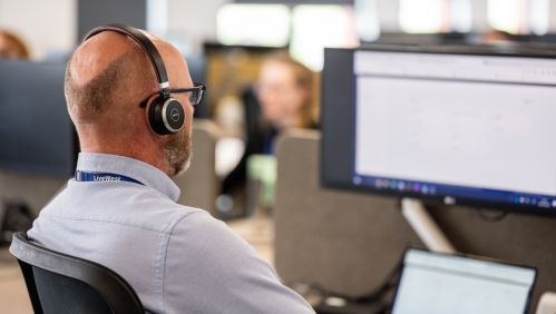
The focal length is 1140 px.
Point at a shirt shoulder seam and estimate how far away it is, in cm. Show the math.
Location: (115, 222)
Edge pixels: (40, 215), (197, 212)
Apparent size = √((197 - 40)² + (215 - 212)²) = 157 px
True size ≈ 23.2 cm
Distance from the camera = focal length · true size / apparent size = 1140 · 23.2 / 157 = 168.5 cm
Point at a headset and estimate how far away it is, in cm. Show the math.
Location: (164, 104)
Edge pixels: (119, 23), (177, 130)
Apparent size = √((177 - 119)² + (130 - 23)²) = 122 px
True size ≈ 18.4 cm
Distance from the camera = focal length · true size / apparent size = 1140 · 18.4 / 122 = 171.9 cm
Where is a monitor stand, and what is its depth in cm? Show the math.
Location: (426, 226)
Edge pixels: (402, 198), (447, 253)
Apparent size = √((447 - 402)² + (253 - 198)²) = 71 px
True size ≈ 14.2 cm
Distance from the camera = focal length · true size / apparent size = 1140 · 14.2 / 71 = 228.0 cm
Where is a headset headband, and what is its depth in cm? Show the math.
Location: (143, 45)
Edge pixels: (107, 25), (168, 84)
Apparent size = √((168 - 107)² + (84 - 25)²) = 85 px
True size ≈ 12.9 cm
Distance from the camera = focal length · true size / apparent size = 1140 · 12.9 / 85 = 173.0 cm
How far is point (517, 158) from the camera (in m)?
2.081
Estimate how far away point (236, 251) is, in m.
1.628
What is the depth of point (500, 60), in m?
2.066
